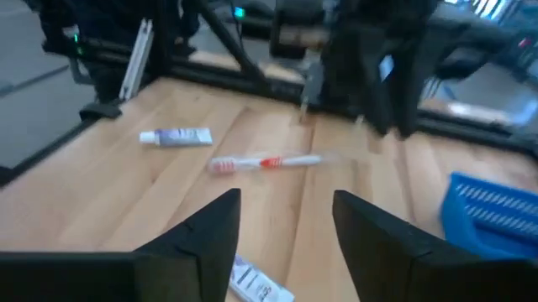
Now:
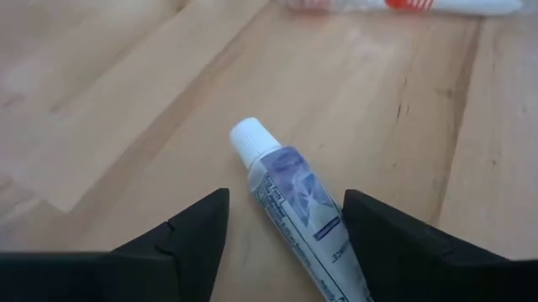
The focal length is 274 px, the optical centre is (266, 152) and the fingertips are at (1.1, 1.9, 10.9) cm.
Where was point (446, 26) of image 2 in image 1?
[291, 173]
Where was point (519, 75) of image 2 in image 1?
[323, 193]
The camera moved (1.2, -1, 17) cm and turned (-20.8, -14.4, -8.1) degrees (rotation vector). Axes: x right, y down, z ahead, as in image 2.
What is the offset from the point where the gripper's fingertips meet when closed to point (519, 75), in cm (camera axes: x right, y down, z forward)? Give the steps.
Same point in image 1: (323, 193)
Lens distortion: small
Without the rotation = (323, 193) rotated by (20.8, 14.4, 8.1) degrees = (402, 105)
Parallax in x = 402 - 519 = -117 px
Pixels from centre = 402 - 266 = 136 px
Depth = (focal length * move right - pixels from centre * move ahead) / parallax = (274 * 1.2 - 136 * 17) / (-117) = (328.8 - 2312) / (-117) = -1983.2 / (-117) = 17.0 cm
Right of the camera ≈ 15.9 cm
Down from the camera ≈ -4.8 cm
From the fingertips = (right, down, depth) - fingertips = (15.9, -4.8, 17.0) - (1.1, 1.9, 10.9) = (14.8, -6.7, 6.1) cm
Is that point where the fingertips would close? no
